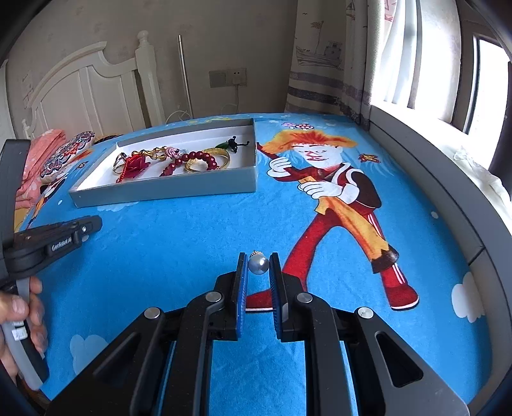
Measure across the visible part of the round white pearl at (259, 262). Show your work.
Actual span ≈ 1.3 cm
Edges: (251, 272), (265, 257)
Span in pixels = √((265 − 251)² + (272 − 257)²) = 21 px
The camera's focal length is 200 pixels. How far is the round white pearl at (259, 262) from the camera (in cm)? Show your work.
Distance = focal length × actual span ÷ span in pixels = 200 × 1.3 ÷ 21 = 12.4 cm
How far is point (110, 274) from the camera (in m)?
0.15
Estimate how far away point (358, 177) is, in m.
0.24
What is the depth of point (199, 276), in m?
0.15
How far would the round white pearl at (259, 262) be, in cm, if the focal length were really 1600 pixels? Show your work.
Distance = focal length × actual span ÷ span in pixels = 1600 × 1.3 ÷ 21 = 99.0 cm
